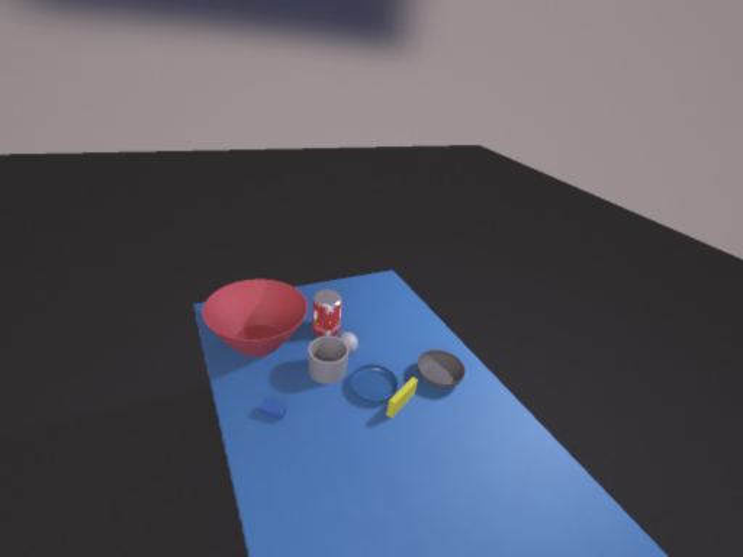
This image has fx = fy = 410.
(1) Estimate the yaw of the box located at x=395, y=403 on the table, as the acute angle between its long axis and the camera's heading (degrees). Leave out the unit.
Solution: 34
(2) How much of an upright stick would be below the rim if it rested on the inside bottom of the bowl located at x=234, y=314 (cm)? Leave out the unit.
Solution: 10.4
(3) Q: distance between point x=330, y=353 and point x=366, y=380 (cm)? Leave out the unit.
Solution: 11.6
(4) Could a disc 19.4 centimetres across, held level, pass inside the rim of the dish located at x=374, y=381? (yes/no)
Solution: no
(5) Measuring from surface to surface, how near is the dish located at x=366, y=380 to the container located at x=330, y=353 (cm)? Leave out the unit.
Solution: 1.8
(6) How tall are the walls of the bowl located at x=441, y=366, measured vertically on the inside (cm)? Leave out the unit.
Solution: 3.2
